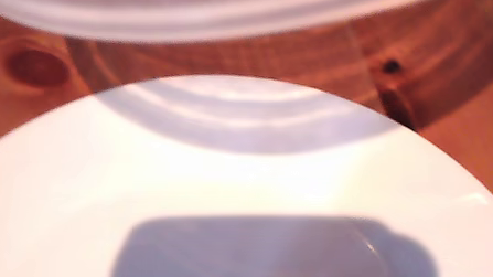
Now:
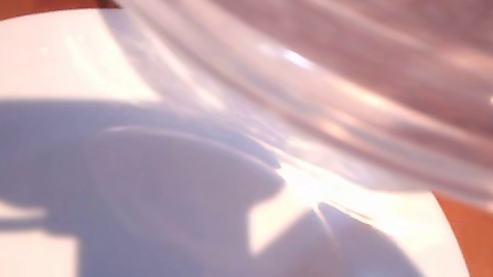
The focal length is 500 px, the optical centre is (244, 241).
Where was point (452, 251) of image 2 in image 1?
[485, 196]
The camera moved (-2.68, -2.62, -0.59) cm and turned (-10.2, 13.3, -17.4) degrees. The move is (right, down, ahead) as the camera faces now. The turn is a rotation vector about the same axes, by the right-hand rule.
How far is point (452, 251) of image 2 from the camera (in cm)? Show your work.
Same point in image 1: (485, 196)
Lens distortion: small
With the camera's turn undone = (485, 196) rotated by (10.2, -13.3, 17.4) degrees = (374, 166)
Shift in y = 166 − 251 = -85 px
Pixels from centre = 166 − 241 = -75 px
Depth = (focal length × move down − pixels from centre × move ahead) ÷ shift = (500 × (-2.62) − (-75) × (-0.59)) ÷ (-85) = (-1310 − 44.25) ÷ (-85) = -1354.25 ÷ (-85) = 15.9 cm
